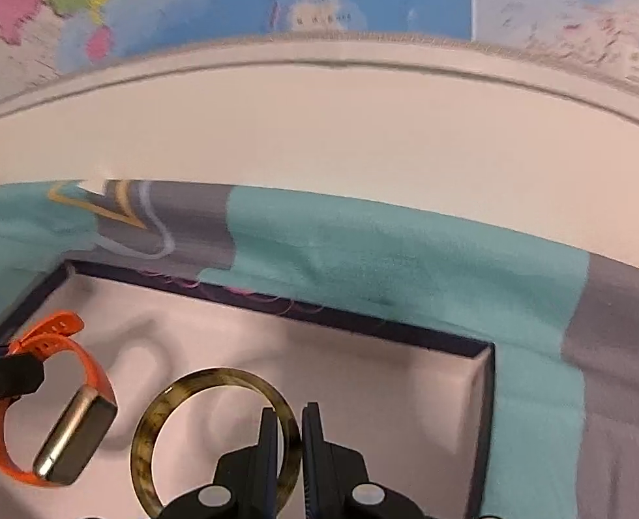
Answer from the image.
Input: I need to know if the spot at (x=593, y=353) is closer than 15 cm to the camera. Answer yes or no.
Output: No
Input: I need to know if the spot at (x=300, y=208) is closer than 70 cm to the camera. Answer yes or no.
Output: Yes
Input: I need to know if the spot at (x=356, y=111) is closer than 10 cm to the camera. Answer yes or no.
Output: No
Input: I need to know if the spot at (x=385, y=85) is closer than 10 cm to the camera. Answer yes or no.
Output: No
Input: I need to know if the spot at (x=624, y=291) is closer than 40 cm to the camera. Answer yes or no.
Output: Yes
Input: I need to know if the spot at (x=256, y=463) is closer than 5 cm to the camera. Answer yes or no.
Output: No
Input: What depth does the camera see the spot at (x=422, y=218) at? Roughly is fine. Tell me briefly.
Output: The camera is separated from the spot at (x=422, y=218) by 25 cm.
